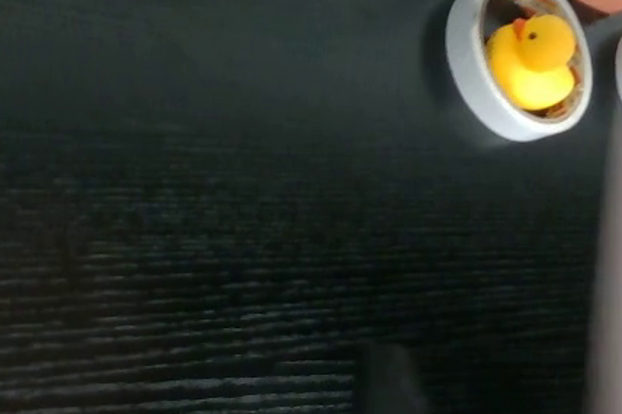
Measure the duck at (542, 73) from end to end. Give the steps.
Real span ~ 5.2 cm
Endpoints: (516, 19), (557, 103)
Span in pixels = sqrt((557 - 516)**2 + (103 - 19)**2) = 93 px
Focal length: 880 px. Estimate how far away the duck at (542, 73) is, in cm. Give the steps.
Depth = focal length * real span / span in pixels = 880 * 5.2 / 93 = 49.2 cm
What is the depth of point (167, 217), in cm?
35.6
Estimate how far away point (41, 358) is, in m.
0.316
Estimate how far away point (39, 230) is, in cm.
32.7
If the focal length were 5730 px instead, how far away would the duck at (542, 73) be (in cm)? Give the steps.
Depth = focal length * real span / span in pixels = 5730 * 5.2 / 93 = 320.4 cm
